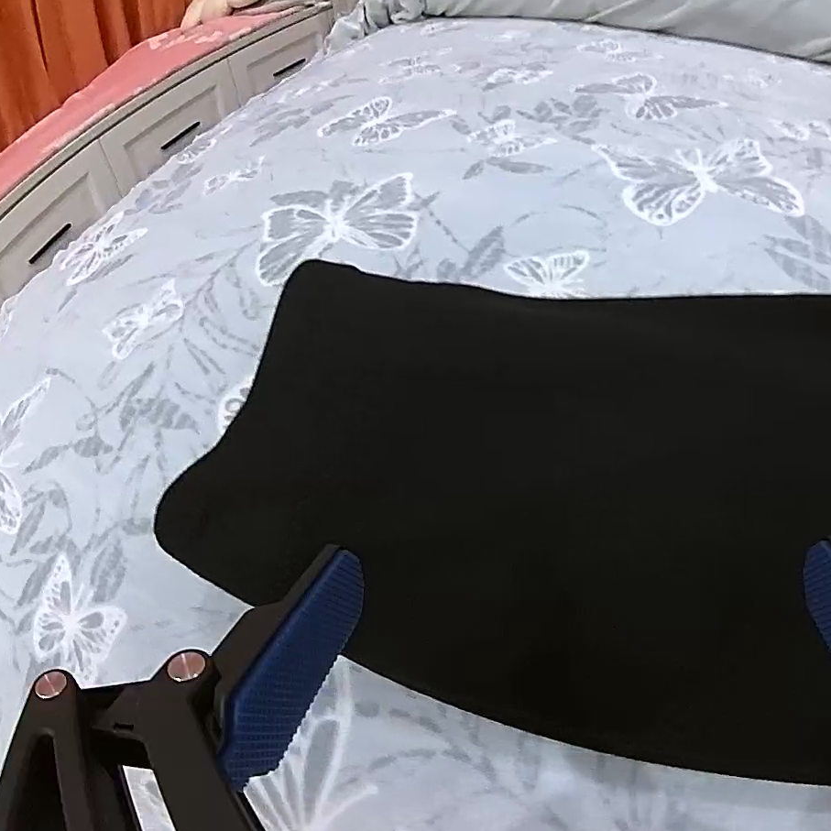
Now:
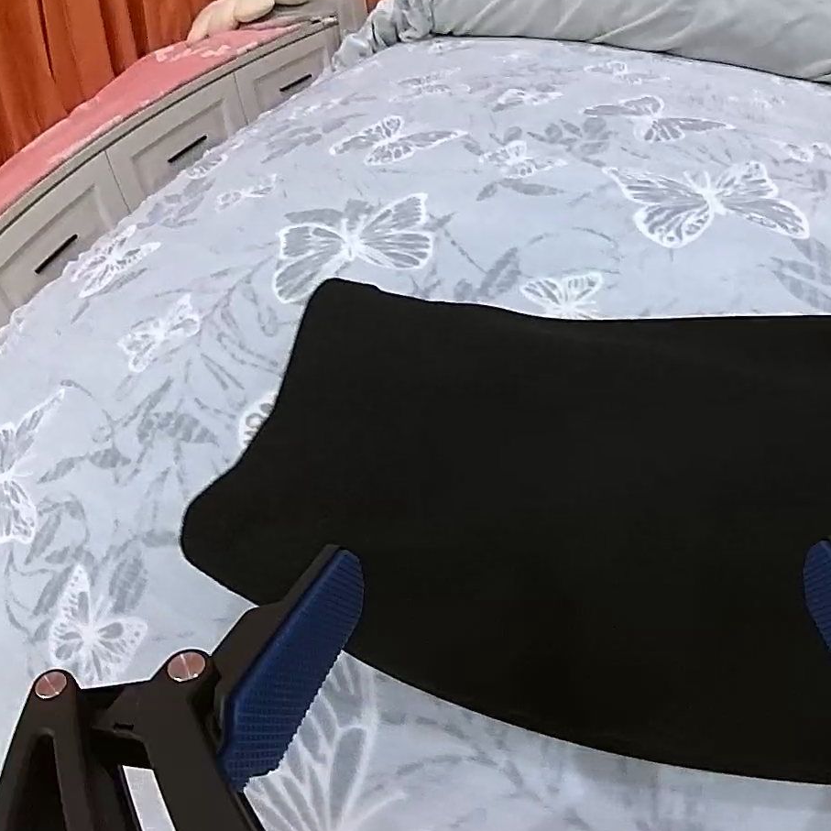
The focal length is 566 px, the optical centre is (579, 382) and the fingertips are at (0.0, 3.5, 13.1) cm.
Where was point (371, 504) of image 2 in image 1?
[346, 489]
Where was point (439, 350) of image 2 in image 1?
[421, 331]
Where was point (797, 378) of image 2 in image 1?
[789, 358]
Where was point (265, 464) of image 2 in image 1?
[242, 449]
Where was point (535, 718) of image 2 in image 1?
[533, 719]
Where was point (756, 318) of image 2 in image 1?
[747, 297]
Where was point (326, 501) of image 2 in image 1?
[300, 486]
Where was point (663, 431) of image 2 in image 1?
[648, 413]
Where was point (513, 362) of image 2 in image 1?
[498, 343]
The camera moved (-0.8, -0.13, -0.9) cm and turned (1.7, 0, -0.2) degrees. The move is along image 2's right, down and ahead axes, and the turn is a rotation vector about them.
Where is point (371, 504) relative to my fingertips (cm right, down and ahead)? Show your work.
In image 1: (346, 489)
Lens distortion: too large to triangulate
Estimated depth: about 21.2 cm
Right of the camera: about -8.3 cm
Down from the camera: about 4.9 cm
From the fingertips = (right, down, depth) - fingertips = (-8.3, 4.9, 21.2) - (0.0, 3.5, 13.1) = (-8.3, 1.4, 8.1) cm
Between the fingers? no
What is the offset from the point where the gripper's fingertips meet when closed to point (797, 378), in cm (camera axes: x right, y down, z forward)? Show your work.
In image 1: (789, 358)
Lens distortion: small
Without the rotation = (789, 358) rotated by (-1.7, 0, 0.2) degrees = (789, 376)
Shift in x = 789 - 797 = -8 px, too small to triangulate
Estimated depth: about 25.6 cm
Right of the camera: about 10.4 cm
Down from the camera: about -0.1 cm
From the fingertips = (right, down, depth) - fingertips = (10.4, -0.1, 25.6) - (0.0, 3.5, 13.1) = (10.4, -3.6, 12.5) cm
Between the fingers? no
